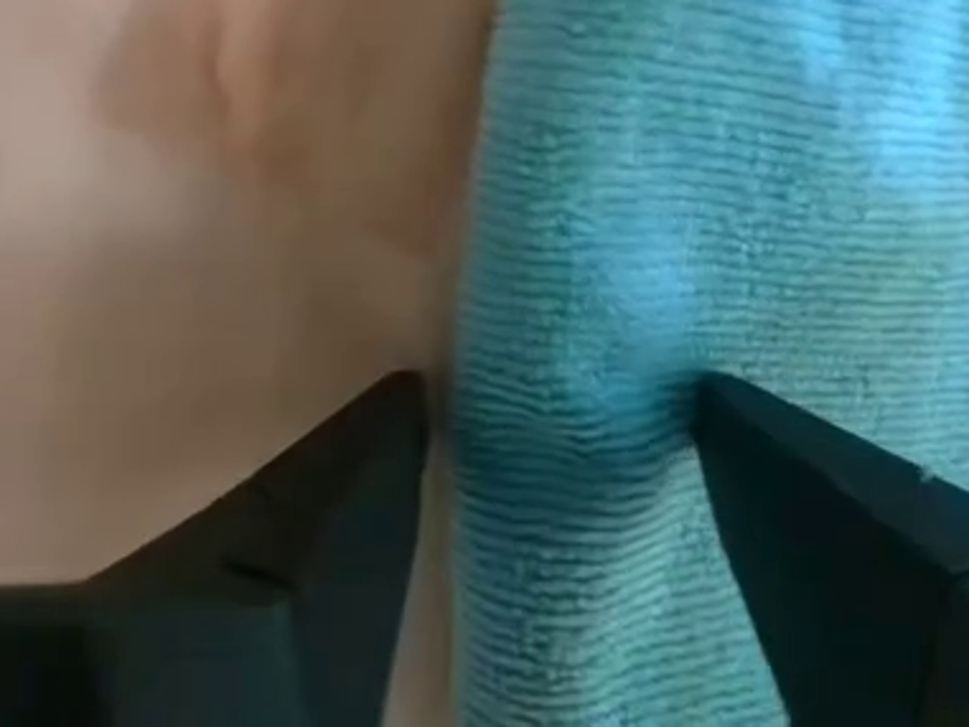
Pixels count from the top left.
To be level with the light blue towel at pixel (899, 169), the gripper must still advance 0.8 centimetres.
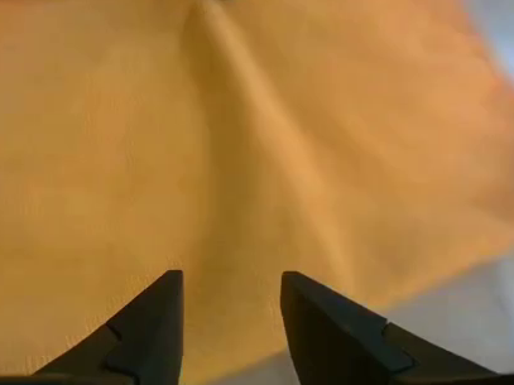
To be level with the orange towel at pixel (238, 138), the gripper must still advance 9.4 centimetres.
